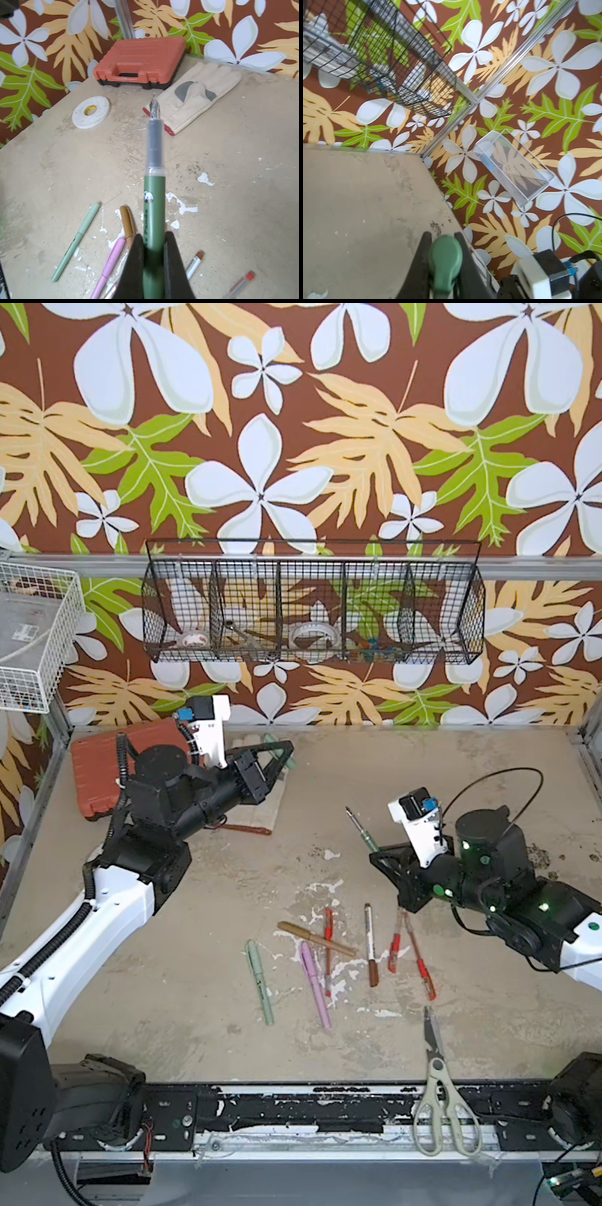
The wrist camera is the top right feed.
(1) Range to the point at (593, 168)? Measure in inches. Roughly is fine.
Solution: 24 in.
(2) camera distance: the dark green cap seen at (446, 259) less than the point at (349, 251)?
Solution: Yes.
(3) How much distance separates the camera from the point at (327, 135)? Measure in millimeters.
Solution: 484 mm.
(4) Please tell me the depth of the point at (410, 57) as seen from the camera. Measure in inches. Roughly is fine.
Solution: 18 in.
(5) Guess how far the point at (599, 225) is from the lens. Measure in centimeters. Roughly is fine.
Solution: 59 cm.
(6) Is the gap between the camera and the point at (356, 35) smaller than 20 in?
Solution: Yes.
